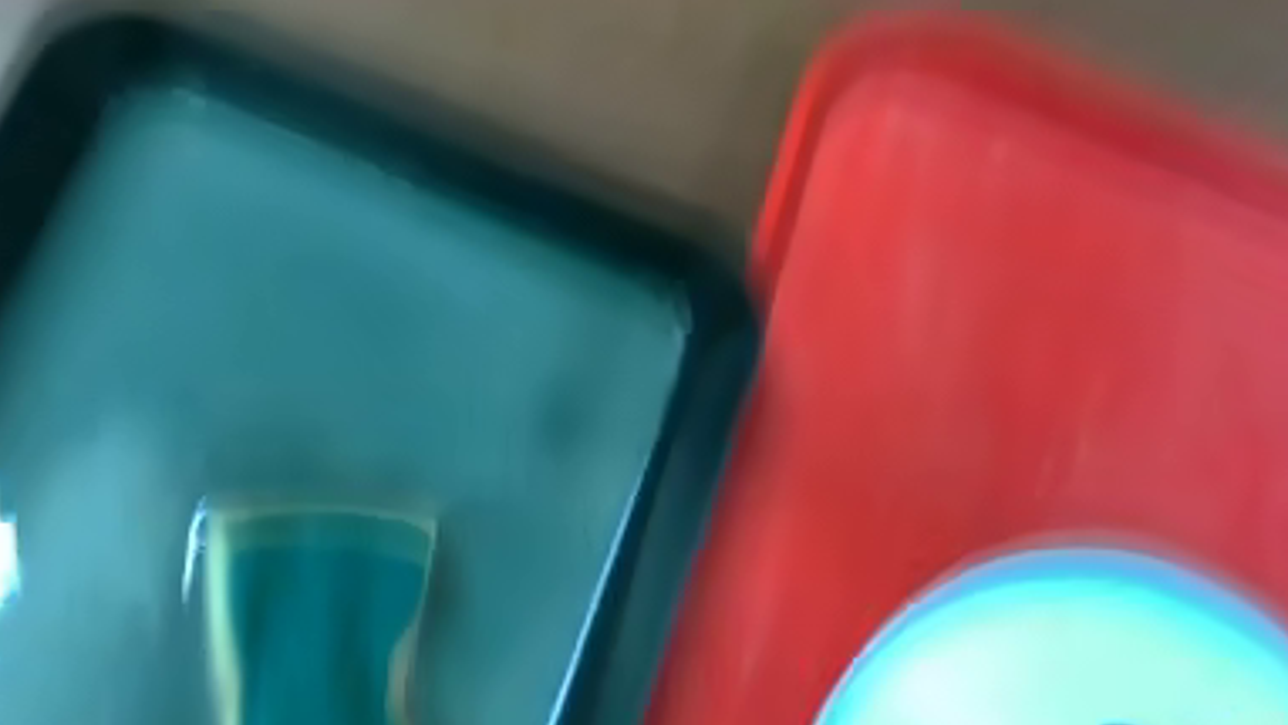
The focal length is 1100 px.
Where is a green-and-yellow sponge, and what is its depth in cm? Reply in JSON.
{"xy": [318, 706], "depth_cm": 26.1}
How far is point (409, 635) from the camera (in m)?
0.27
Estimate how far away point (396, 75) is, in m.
0.31
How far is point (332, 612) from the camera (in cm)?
26.4
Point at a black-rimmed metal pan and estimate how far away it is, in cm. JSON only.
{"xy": [396, 268], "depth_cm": 29.4}
